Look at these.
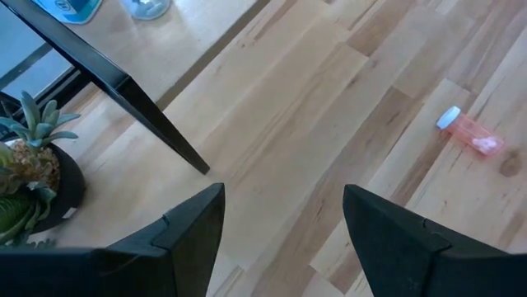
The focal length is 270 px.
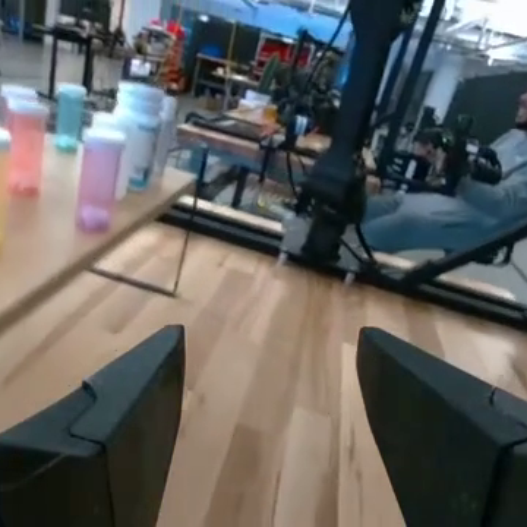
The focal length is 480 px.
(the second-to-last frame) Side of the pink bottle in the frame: right.
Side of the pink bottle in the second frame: left.
